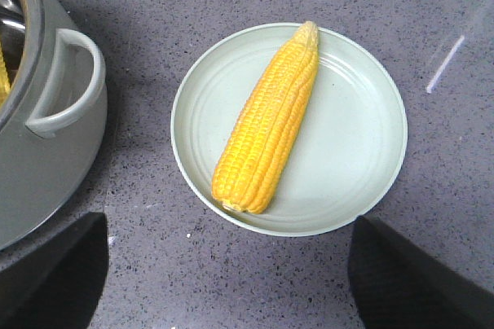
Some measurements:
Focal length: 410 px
the white plate at (348, 151) lateral displacement - 4.0 in right.
measured fingertip distance to the pot at (34, 153) - 7.8 in.
lateral correction for the taller cob at (255, 155) - Right.
the taller cob at (255, 155) depth estimate - 12.1 in.
